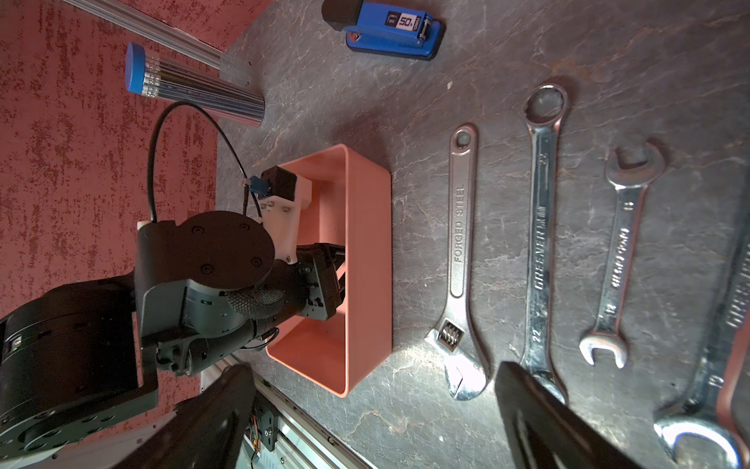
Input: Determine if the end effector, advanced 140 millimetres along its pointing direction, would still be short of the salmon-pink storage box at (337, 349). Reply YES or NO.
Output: YES
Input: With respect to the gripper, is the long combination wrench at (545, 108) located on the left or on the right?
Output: right
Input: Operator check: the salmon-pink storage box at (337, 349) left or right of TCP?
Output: left
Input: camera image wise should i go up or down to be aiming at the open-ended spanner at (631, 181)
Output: up
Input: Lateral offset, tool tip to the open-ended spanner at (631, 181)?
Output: 185 millimetres right
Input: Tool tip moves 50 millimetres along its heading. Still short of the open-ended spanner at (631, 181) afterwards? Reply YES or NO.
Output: YES
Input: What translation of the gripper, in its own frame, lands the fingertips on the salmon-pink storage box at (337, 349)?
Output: 46 millimetres left / 201 millimetres down / 186 millimetres forward
